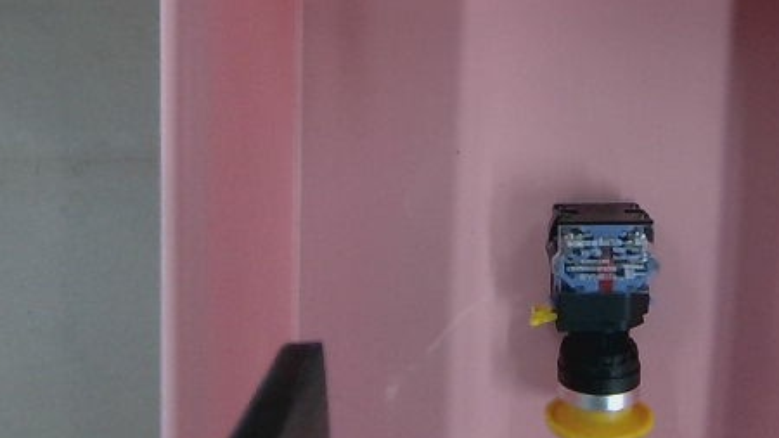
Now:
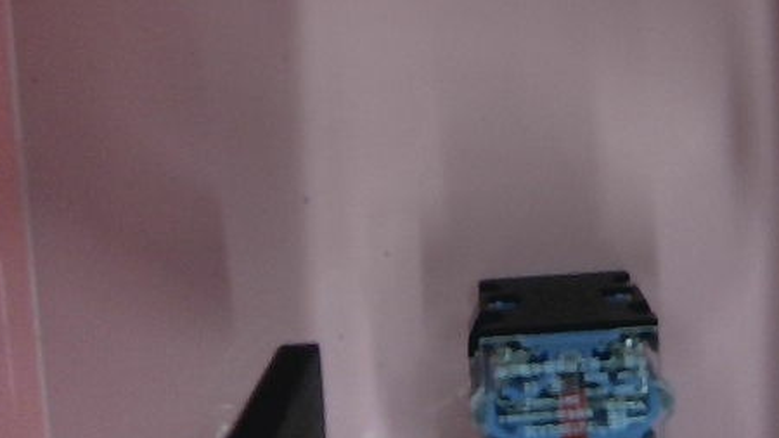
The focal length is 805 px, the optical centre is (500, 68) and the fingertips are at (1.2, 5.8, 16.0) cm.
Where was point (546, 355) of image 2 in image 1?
[593, 236]
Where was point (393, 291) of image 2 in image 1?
[504, 208]
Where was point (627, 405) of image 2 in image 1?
[635, 266]
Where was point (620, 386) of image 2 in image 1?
[632, 256]
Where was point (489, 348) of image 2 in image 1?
[563, 231]
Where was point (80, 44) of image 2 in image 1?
[340, 59]
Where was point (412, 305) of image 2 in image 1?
[514, 216]
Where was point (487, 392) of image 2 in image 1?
[560, 254]
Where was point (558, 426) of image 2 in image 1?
[597, 275]
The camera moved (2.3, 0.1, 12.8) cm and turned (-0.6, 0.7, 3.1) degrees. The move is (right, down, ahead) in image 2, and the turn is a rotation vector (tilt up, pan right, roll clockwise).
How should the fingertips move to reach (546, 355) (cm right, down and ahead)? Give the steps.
Match in image 1: (593, 236)
Lens distortion: small
Corrected for the turn = (593, 236) rotated by (0.6, -0.7, -3.1) degrees = (592, 222)
Disparity in y = 222 - 355 = -133 px
Pixels from centre = 222 - 68 = 154 px
Depth = (focal length * move down - pixels from centre * move ahead) / disparity = (805 * 0.1 - 154 * 12.8) / (-133) = (80.5 - 1971.2) / (-133) = -1890.7 / (-133) = 14.2 cm
Right of the camera = (x - centre x) * depth / focal length = (546 - 500) * 14.2 / 805 = 0.8 cm
Down from the camera = (y - centre y) * depth / focal length = (355 - 68) * 14.2 / 805 = 5.1 cm
From the fingertips = (right, down, depth) - fingertips = (0.8, 5.1, 14.2) - (1.2, 5.8, 16.0) = (-0.4, -0.7, -1.8) cm
Between the fingers? yes
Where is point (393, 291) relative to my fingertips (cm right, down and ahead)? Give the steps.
Match in image 1: (504, 208)
Lens distortion: small
Corrected for the turn = (504, 208) rotated by (0.6, -0.7, -3.1) degrees = (501, 199)
Disparity in x = 501 - 393 = 108 px
Pixels from centre = 501 - 500 = 1 px
Depth = (focal length * move right - pixels from centre * move ahead) / disparity = (805 * 2.3 - 1 * 12.8) / 108 = (1851.5 - 12.8) / 108 = 1838.7 / 108 = 17.0 cm
Right of the camera = (x - centre x) * depth / focal length = (393 - 500) * 17.0 / 805 = -2.3 cm
Down from the camera = (y - centre y) * depth / focal length = (291 - 68) * 17.0 / 805 = 4.7 cm
From the fingertips = (right, down, depth) - fingertips = (-2.3, 4.7, 17.0) - (1.2, 5.8, 16.0) = (-3.5, -1.1, 1.0) cm
Between the fingers? maybe
